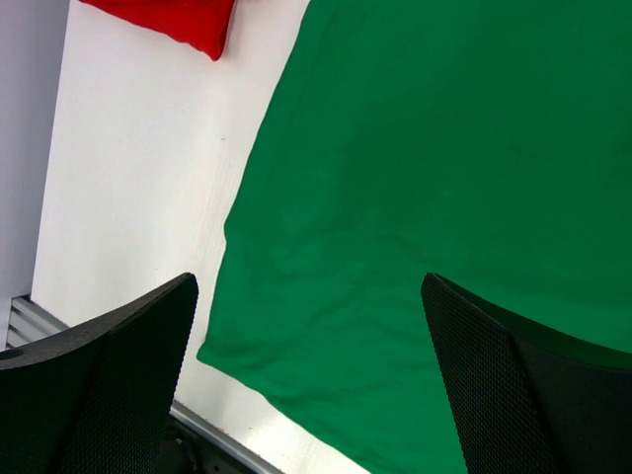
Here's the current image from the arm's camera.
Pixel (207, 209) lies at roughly 0.38 metres from the camera.
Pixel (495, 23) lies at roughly 0.26 metres from the camera.
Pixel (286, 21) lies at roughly 0.32 metres from the camera.
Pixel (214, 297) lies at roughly 0.38 metres from the camera.
